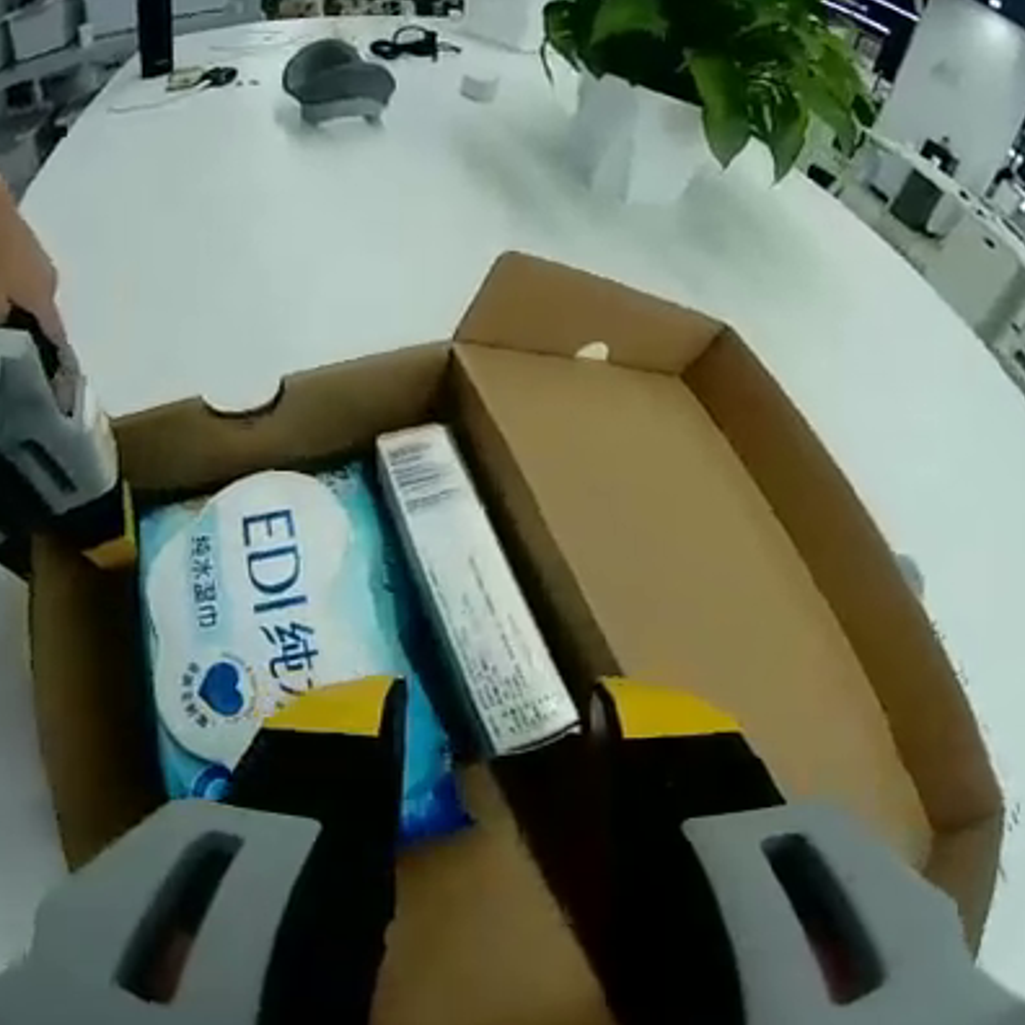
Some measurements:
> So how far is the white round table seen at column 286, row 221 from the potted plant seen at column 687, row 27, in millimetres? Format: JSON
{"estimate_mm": 370}
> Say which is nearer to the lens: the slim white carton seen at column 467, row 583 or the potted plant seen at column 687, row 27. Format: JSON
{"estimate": "slim white carton"}
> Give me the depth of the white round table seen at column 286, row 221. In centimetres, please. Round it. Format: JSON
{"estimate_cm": 39}
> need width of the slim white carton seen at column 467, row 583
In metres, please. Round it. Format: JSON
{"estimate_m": 0.03}
